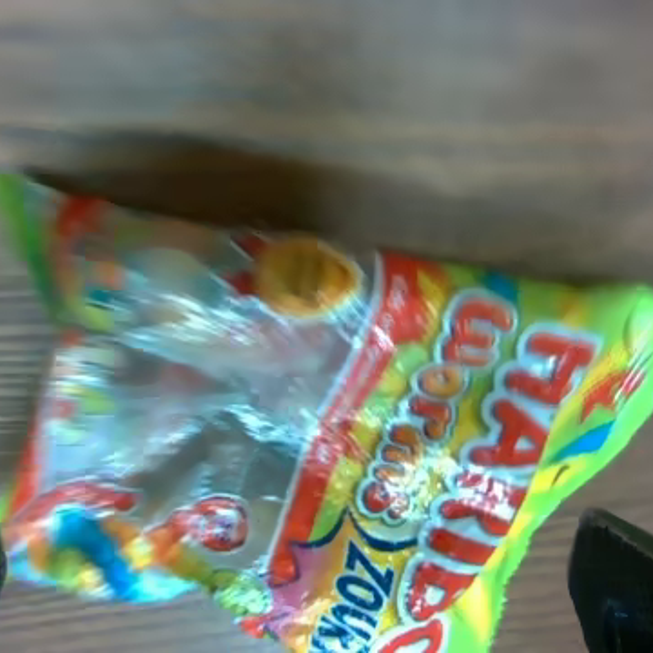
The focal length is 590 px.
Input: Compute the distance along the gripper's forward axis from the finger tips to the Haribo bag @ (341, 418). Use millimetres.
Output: 45 mm
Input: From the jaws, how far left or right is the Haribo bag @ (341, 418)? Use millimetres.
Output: 14 mm to the right
